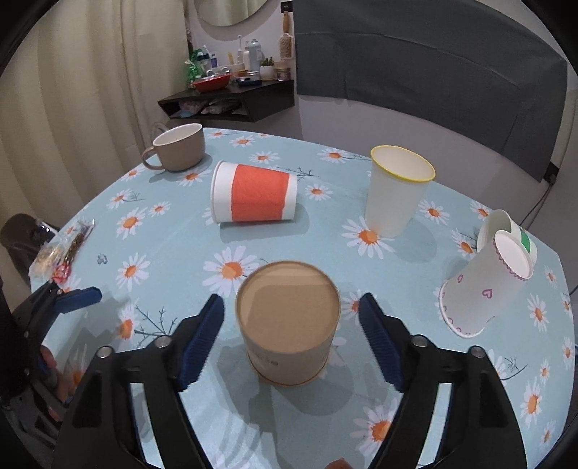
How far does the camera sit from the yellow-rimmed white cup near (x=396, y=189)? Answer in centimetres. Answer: 19.3cm
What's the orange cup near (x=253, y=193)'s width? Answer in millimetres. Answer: 62mm
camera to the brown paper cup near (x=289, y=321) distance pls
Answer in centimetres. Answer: 9.7cm
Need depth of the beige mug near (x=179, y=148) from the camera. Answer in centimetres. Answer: 32.6cm
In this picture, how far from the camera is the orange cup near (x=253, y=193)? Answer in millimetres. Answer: 227mm
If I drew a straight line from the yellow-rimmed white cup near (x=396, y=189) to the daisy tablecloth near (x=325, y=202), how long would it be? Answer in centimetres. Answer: 11.2cm
